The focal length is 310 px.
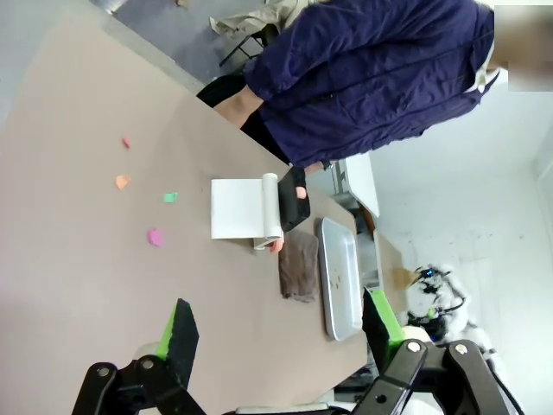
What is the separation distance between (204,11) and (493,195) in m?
3.585

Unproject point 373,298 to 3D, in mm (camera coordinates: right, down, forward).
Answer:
(39, 32, 127)

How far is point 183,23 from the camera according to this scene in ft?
5.348

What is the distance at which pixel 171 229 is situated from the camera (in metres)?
0.419

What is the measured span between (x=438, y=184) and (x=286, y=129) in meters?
3.427

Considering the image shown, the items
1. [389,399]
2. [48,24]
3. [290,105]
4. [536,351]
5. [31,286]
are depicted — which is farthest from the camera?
[536,351]

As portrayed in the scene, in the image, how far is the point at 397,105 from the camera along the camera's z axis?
690mm

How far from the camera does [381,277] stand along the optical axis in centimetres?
208.1

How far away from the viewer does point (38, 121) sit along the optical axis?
0.841ft

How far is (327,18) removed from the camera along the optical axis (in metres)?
0.548

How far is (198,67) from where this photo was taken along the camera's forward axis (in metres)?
1.896

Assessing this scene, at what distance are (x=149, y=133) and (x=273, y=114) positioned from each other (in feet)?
1.361

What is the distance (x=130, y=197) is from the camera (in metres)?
0.365

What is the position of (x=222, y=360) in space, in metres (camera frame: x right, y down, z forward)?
(-0.094, 0.215, 0.452)

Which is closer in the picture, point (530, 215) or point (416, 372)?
point (416, 372)

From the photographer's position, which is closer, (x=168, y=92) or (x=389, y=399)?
(x=389, y=399)

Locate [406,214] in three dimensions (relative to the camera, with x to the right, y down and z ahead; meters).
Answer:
(1.589, -0.113, 3.780)

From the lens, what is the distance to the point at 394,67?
0.632 m

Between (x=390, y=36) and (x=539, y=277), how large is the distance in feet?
11.833

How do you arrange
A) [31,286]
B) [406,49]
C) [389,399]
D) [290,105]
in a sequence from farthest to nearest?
[290,105], [406,49], [31,286], [389,399]

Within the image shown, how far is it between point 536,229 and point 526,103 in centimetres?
158.2

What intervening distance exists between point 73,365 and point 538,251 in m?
4.068

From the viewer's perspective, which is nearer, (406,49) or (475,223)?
(406,49)
